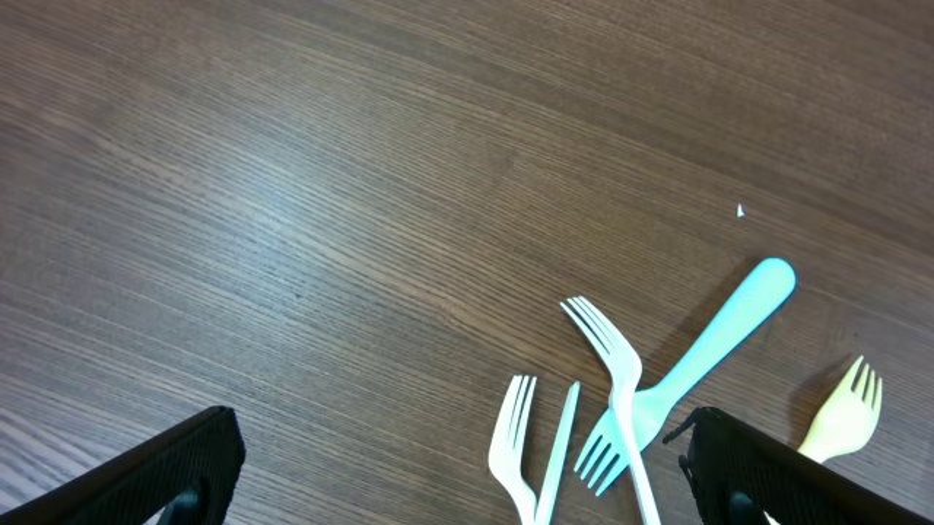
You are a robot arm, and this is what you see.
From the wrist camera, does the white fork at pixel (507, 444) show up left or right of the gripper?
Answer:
right
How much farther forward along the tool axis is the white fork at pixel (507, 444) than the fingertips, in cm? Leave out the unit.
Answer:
9.5
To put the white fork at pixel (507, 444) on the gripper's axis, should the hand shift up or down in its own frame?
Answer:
down
